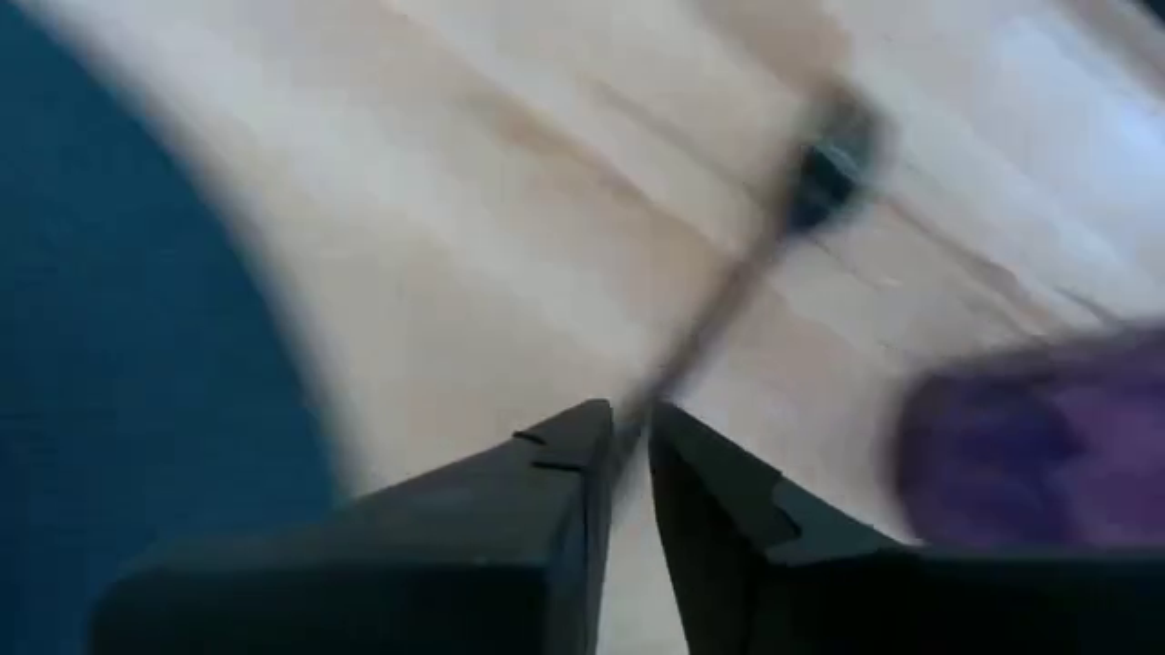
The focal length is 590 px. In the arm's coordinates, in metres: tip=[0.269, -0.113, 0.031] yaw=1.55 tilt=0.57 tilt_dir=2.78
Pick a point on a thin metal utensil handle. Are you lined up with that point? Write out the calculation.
Thin metal utensil handle: pixel (718, 328)
Where the gripper would land: (586, 429)
Gap right in the image ≈ 0.036 m
Gap up in the image ≈ 0.027 m
Image right, in the arm's axes = (cos(yaw), sin(yaw)) = (cos(1.55), sin(1.55)) = (0.021, 1.000)
Image up, in the arm's axes = (-sin(yaw), cos(yaw)) = (-1.000, 0.021)
Move = gap right * image right + gap up * image up = 0.036 * (0.021, 1.000) + 0.027 * (-1.000, 0.021) = (-0.026, 0.037) m
New position = tip + move = (0.269, -0.113) + (-0.026, 0.037) = (0.243, -0.076) m
Distance to move = sqrt((-0.026)^2 + 0.037^2) = 0.045 m
Lined up (within 0.02 m)? 0.045 >= 0.02, so no
